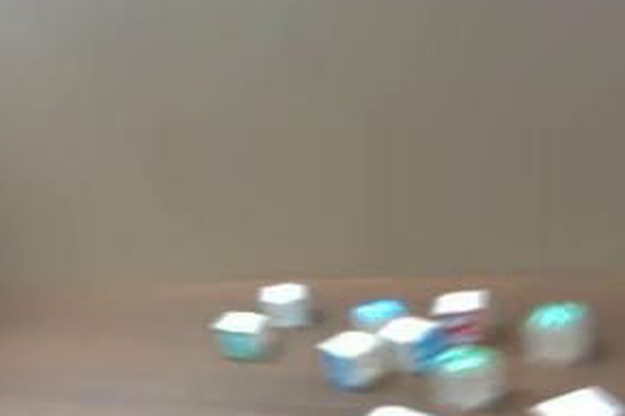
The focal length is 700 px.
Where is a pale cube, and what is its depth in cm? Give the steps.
Location: (414, 337)
Opposite edges: (386, 344), (442, 344)
Size in the image = 442 - 386 = 56 px
Actual size: about 4.1 cm
Depth = focal length * actual size / size in the image = 700 * 4.1 / 56 = 51.2 cm
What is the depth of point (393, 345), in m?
0.516
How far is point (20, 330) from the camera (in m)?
0.798
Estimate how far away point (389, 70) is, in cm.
60.9
